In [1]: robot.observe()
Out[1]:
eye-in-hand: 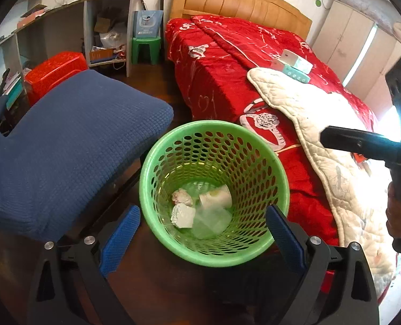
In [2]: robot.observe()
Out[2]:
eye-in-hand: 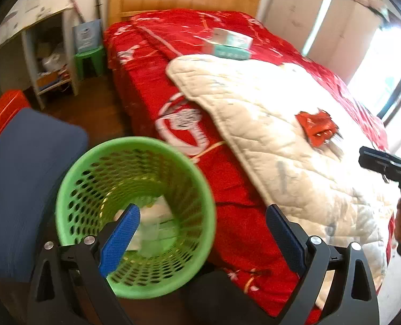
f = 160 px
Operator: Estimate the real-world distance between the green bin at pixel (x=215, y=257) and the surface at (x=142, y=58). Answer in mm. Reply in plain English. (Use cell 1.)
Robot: Approximately 1682 mm.
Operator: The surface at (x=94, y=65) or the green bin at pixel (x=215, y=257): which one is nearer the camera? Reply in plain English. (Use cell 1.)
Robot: The green bin at pixel (x=215, y=257).
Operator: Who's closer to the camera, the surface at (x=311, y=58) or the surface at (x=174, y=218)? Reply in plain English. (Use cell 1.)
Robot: Looks like the surface at (x=174, y=218).
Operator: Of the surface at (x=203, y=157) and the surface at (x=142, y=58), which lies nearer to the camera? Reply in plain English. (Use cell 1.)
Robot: The surface at (x=203, y=157) is nearer.
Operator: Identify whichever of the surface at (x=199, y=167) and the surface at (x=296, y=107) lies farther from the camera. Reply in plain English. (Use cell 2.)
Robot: I'd go with the surface at (x=296, y=107).
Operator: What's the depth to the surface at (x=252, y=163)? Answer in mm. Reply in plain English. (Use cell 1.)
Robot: The depth is 362 mm.
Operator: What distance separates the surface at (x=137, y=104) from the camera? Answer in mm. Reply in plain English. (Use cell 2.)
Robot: Roughly 459 mm from the viewpoint.
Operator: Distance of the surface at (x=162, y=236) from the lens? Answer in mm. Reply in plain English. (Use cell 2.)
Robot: It's 410 mm away.
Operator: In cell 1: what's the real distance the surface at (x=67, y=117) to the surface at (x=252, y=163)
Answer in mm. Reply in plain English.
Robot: It's about 459 mm.
